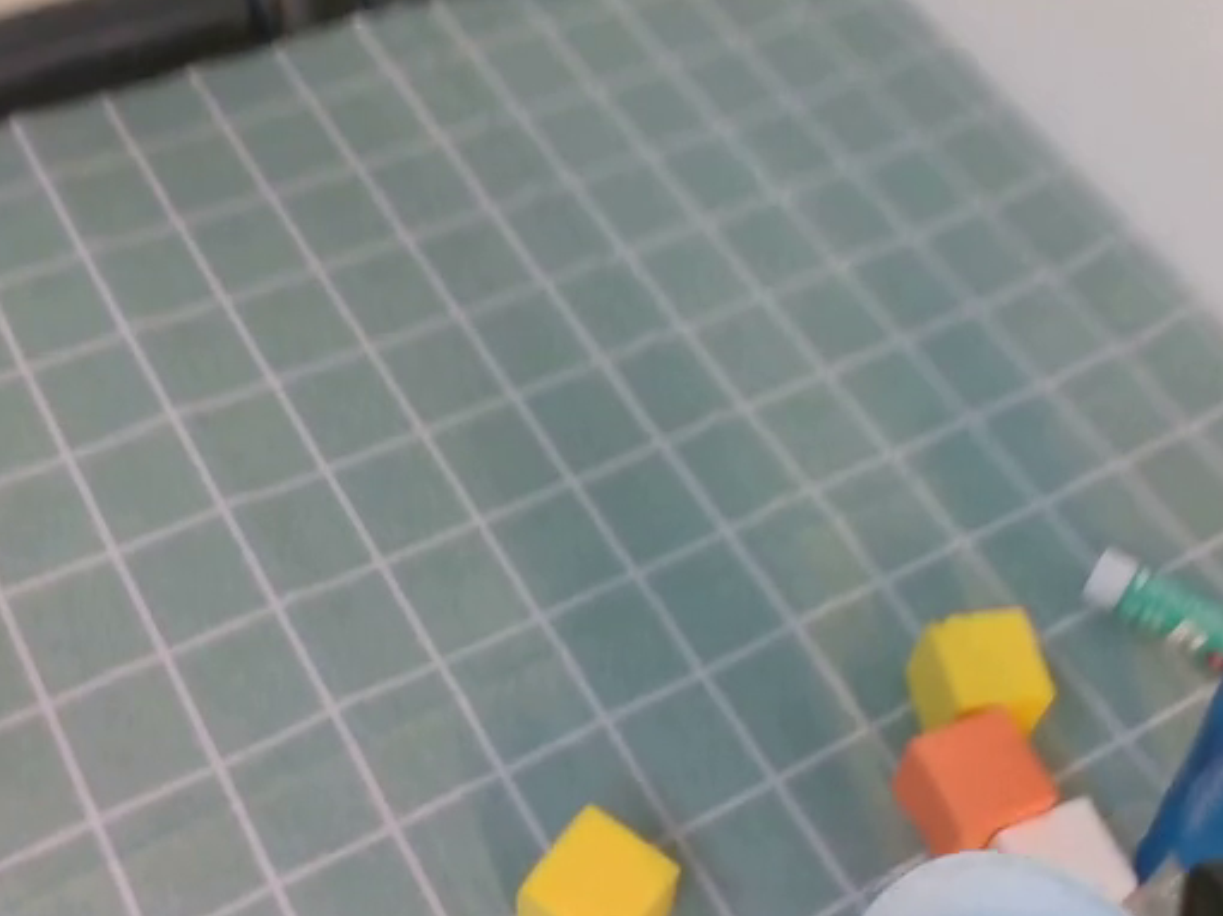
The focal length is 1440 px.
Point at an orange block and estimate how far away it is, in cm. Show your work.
Location: (967, 780)
Endpoints: (910, 816), (1030, 745)
Size in the image = √((1030 - 910)² + (816 - 745)²) = 139 px
Actual size ≈ 4.4 cm
Distance = focal length × actual size / size in the image = 1440 × 4.4 / 139 = 45.6 cm
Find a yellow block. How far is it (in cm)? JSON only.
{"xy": [595, 900], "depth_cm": 41.5}
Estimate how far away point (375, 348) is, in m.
0.555
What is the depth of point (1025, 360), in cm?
58.2
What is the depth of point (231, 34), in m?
0.683
